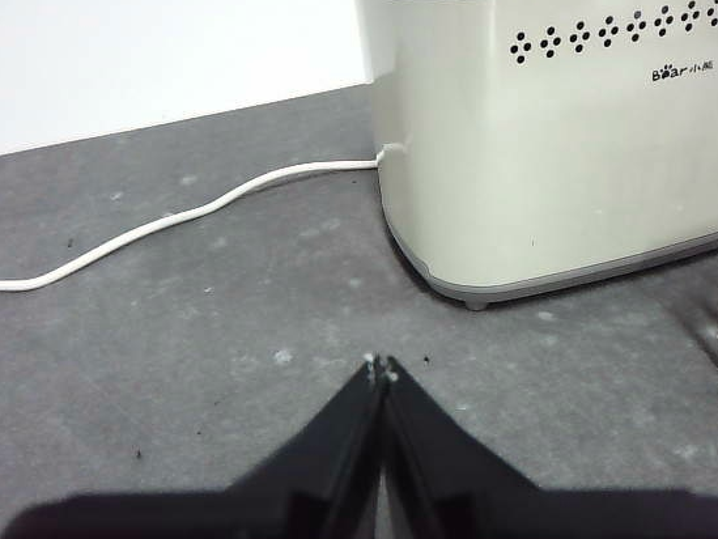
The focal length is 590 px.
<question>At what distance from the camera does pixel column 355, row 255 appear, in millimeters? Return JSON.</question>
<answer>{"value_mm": 407}</answer>
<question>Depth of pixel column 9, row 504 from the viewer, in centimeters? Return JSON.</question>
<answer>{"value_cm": 27.5}</answer>
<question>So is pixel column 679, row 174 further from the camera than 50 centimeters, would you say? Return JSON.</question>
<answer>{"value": false}</answer>
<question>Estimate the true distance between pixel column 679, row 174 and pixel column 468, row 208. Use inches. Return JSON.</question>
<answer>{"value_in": 4.3}</answer>
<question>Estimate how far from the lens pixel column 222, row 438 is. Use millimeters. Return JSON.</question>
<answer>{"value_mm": 287}</answer>
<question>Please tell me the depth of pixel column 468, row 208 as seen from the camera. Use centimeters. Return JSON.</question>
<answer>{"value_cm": 29.1}</answer>
